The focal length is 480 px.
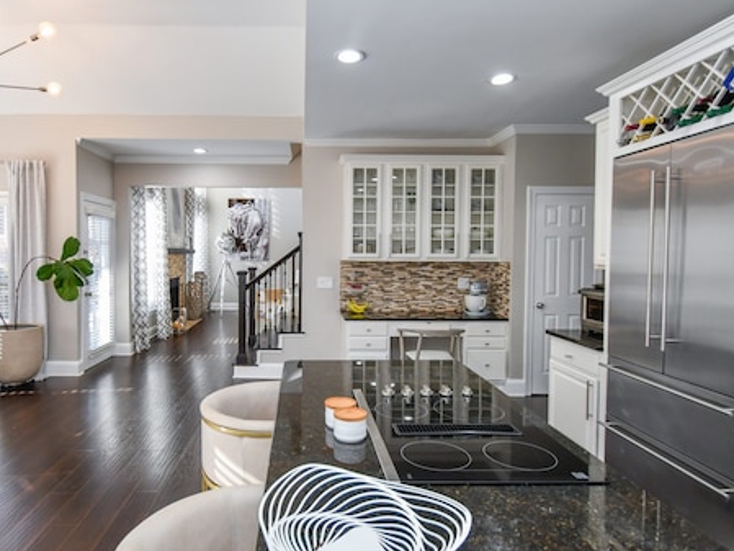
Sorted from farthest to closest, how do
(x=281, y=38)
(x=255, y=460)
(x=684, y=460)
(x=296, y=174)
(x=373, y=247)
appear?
(x=296, y=174) → (x=373, y=247) → (x=281, y=38) → (x=684, y=460) → (x=255, y=460)

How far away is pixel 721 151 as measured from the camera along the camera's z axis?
206 cm

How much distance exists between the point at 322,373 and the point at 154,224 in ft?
19.7

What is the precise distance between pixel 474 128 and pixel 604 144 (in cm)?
161

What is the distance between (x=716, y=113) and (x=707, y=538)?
1.79 metres

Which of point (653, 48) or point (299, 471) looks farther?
point (653, 48)

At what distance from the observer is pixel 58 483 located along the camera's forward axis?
9.62 feet

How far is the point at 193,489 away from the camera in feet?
9.57

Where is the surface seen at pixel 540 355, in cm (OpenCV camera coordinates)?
(171, 79, 509)

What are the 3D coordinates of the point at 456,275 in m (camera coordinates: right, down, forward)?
(0.96, -0.01, 5.45)

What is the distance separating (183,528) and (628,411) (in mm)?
2271

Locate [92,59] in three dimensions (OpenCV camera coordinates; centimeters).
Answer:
(-266, -209, 436)

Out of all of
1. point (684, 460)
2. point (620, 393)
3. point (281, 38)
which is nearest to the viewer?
point (684, 460)

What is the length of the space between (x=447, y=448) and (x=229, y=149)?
5306 mm

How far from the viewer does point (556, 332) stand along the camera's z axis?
371cm

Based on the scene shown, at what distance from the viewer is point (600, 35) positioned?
265cm

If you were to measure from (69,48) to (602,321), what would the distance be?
16.6 feet

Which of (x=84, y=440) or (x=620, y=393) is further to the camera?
(x=84, y=440)

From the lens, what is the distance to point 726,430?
2.08 metres

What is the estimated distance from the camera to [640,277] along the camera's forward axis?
252cm

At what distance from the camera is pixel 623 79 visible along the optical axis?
2.75 metres

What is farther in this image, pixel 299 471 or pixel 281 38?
pixel 281 38

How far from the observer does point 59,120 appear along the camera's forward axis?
5.04 meters
